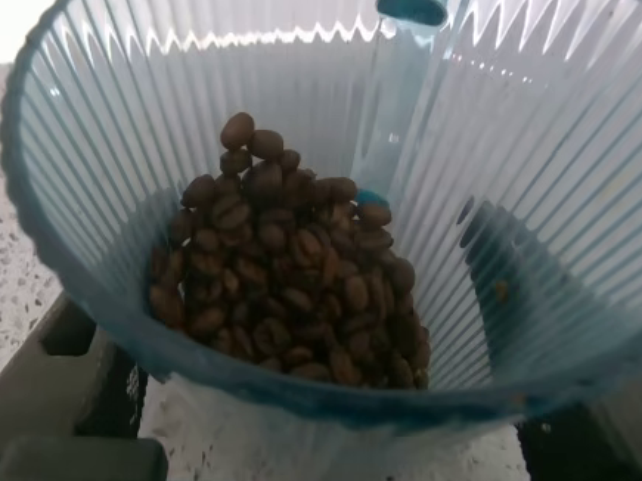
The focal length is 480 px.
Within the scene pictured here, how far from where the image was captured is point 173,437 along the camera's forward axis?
146 millimetres

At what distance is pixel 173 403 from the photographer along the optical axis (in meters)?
0.150

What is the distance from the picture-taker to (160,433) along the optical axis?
146 mm

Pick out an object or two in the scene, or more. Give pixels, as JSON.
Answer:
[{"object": "cup", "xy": [335, 425]}]

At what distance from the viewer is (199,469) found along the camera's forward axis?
0.471ft

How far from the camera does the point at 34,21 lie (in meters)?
0.184

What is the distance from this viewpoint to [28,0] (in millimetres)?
178
